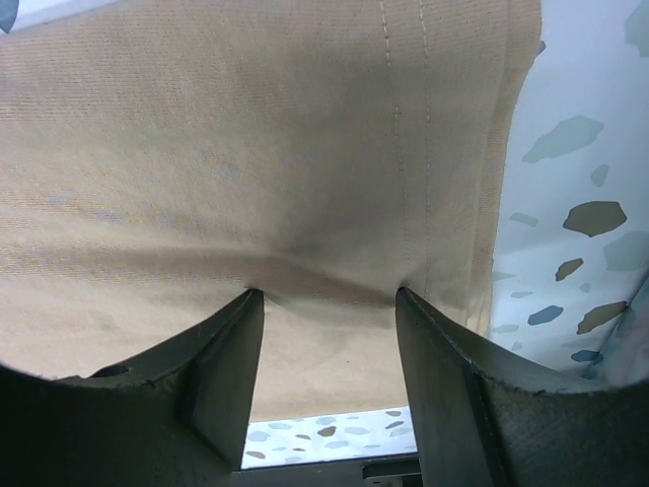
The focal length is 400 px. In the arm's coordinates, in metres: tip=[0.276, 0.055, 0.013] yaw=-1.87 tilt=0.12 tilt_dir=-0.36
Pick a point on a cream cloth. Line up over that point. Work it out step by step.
Cream cloth: pixel (302, 151)
Spot straight below the gripper: (328, 291)
Error right in the image ≈ -0.007 m
Error up in the image ≈ 0.060 m
Image right, in the arm's axes = (cos(yaw), sin(yaw)) = (cos(-1.87), sin(-1.87)) = (-0.295, -0.956)
Image up, in the arm's axes = (-sin(yaw), cos(yaw)) = (0.956, -0.295)
Move = error right * image right + error up * image up = -0.007 * (-0.295, -0.956) + 0.060 * (0.956, -0.295) = (0.059, -0.011) m
Target = tip + move = (0.276, 0.055) + (0.059, -0.011) = (0.335, 0.044) m
Distance to move = sqrt(0.059^2 + (-0.011)^2) = 0.060 m
Lined up before moving (within 0.02 m)? 0.060 >= 0.02, so no
